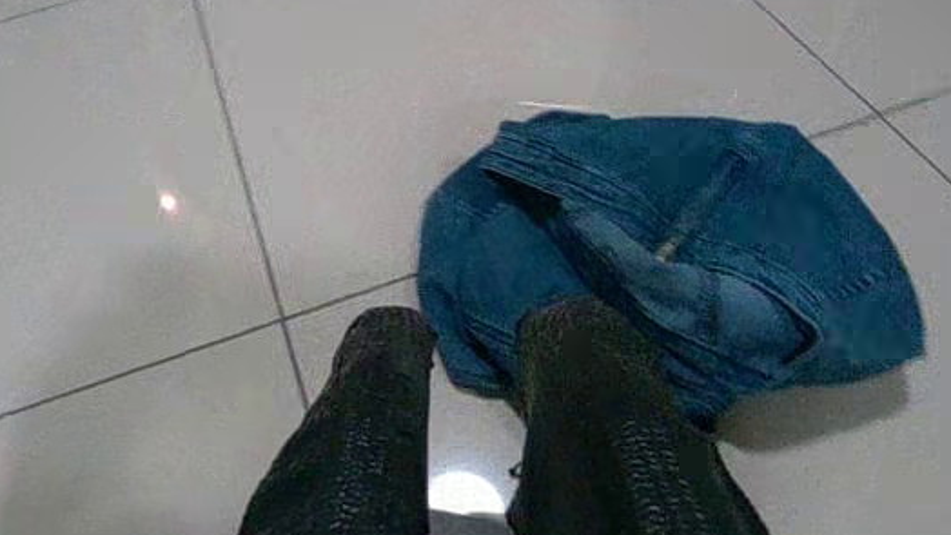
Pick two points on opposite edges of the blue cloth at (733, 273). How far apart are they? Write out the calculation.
Real size ≈ 38.6 cm
Edge pixels: (420, 262), (909, 280)
Size in the image = √((909 − 420)² + (280 − 262)²) = 489 px
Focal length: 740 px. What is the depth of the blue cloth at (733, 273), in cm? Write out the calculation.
Depth = focal length × real size / size in the image = 740 × 38.6 / 489 = 58.4 cm
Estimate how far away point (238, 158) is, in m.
0.780
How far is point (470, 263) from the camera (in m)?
0.628
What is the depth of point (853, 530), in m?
0.532
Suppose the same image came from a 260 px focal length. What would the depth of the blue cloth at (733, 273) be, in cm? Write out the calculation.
Depth = focal length × real size / size in the image = 260 × 38.6 / 489 = 20.5 cm
